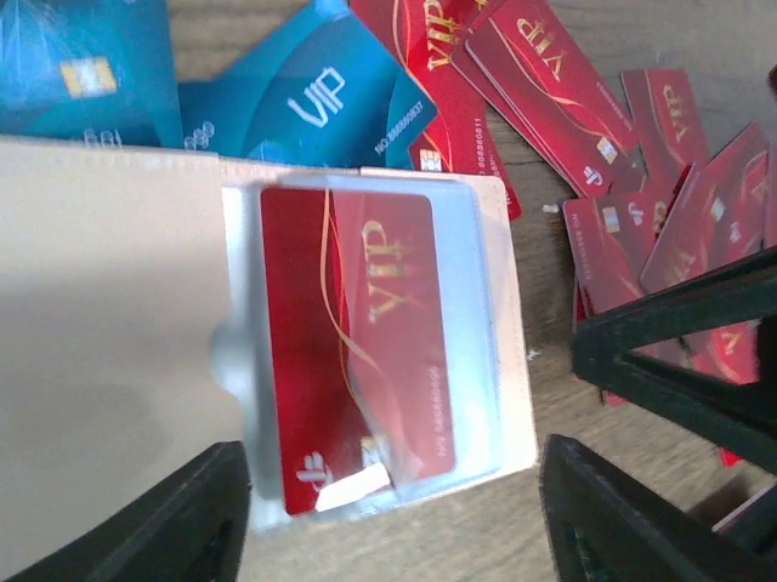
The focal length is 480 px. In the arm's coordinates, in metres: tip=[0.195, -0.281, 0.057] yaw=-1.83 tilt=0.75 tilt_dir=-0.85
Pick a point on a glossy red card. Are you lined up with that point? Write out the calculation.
Glossy red card: pixel (353, 341)
Where the gripper would land if lowered straight down: (334, 445)
Gap right in the image ~ 0.005 m
Gap up in the image ~ 0.028 m
Image right, in the arm's axes = (cos(yaw), sin(yaw)) = (cos(-1.83), sin(-1.83)) = (-0.256, -0.967)
Image up, in the arm's axes = (-sin(yaw), cos(yaw)) = (0.967, -0.256)
Move = gap right * image right + gap up * image up = 0.005 * (-0.256, -0.967) + 0.028 * (0.967, -0.256) = (0.026, -0.012) m
New position = tip + move = (0.195, -0.281) + (0.026, -0.012) = (0.221, -0.293) m
Distance to move = sqrt(0.026**2 + (-0.012)**2) = 0.029 m
Lined up (within 0.02 m)? 0.029 >= 0.02, so no
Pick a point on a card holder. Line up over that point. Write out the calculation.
Card holder: pixel (111, 365)
Where the gripper would land if lowered straight down: (334, 445)
Gap right in the image ~ -0.054 m
Gap up in the image ~ 0.021 m
Image right, in the arm's axes = (cos(yaw), sin(yaw)) = (cos(-1.83), sin(-1.83)) = (-0.256, -0.967)
Image up, in the arm's axes = (-sin(yaw), cos(yaw)) = (0.967, -0.256)
Move = gap right * image right + gap up * image up = -0.054 * (-0.256, -0.967) + 0.021 * (0.967, -0.256) = (0.034, 0.047) m
New position = tip + move = (0.195, -0.281) + (0.034, 0.047) = (0.229, -0.234) m
Distance to move = sqrt(0.034**2 + 0.047**2) = 0.058 m
Lined up already (within 0.02 m)? 0.058 >= 0.02, so no
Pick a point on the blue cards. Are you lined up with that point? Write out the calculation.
Blue cards: pixel (329, 102)
Where the gripper would land if lowered straight down: (334, 445)
Gap right in the image ~ -0.001 m
Gap up in the image ~ 0.104 m
Image right, in the arm's axes = (cos(yaw), sin(yaw)) = (cos(-1.83), sin(-1.83)) = (-0.256, -0.967)
Image up, in the arm's axes = (-sin(yaw), cos(yaw)) = (0.967, -0.256)
Move = gap right * image right + gap up * image up = -0.001 * (-0.256, -0.967) + 0.104 * (0.967, -0.256) = (0.101, -0.026) m
New position = tip + move = (0.195, -0.281) + (0.101, -0.026) = (0.296, -0.307) m
Distance to move = sqrt(0.101**2 + (-0.026)**2) = 0.104 m
Lined up (within 0.02 m)? 0.104 >= 0.02, so no
